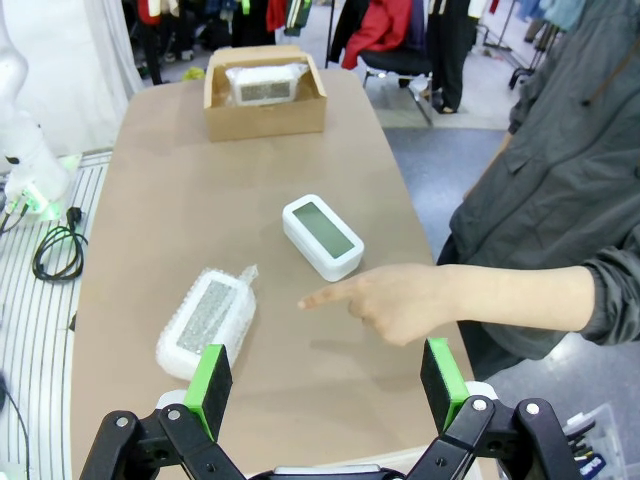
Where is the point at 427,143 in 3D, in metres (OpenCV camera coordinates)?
(0.671, -0.656, 2.150)

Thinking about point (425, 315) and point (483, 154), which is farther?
point (483, 154)

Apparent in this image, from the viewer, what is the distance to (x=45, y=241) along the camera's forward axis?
0.680 meters

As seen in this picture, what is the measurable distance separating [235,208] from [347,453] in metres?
0.432

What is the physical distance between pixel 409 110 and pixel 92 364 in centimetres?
238.7

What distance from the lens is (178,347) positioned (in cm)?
41.4

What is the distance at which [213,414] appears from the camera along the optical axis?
0.371 feet

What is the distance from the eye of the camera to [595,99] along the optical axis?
1.189 feet

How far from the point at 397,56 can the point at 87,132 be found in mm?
1903

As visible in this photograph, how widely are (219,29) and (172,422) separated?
3.141m

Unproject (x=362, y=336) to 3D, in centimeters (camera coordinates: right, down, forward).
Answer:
(6.1, 12.5, 51.1)

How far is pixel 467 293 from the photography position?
1.086ft

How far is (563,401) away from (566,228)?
135.2 centimetres

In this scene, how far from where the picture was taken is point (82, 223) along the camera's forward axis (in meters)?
0.746

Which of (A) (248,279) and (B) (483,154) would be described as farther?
(B) (483,154)

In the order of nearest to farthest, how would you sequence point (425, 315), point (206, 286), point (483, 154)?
point (425, 315) < point (206, 286) < point (483, 154)

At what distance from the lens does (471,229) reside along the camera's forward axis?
674mm

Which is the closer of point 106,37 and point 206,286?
point 206,286

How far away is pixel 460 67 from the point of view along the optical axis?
212.1 cm

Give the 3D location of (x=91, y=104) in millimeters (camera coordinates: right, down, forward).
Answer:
(-1214, -767, 1569)

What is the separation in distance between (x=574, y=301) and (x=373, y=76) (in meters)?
2.610

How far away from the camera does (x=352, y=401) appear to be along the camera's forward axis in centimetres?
45.8

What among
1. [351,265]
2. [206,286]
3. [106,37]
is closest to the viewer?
[206,286]
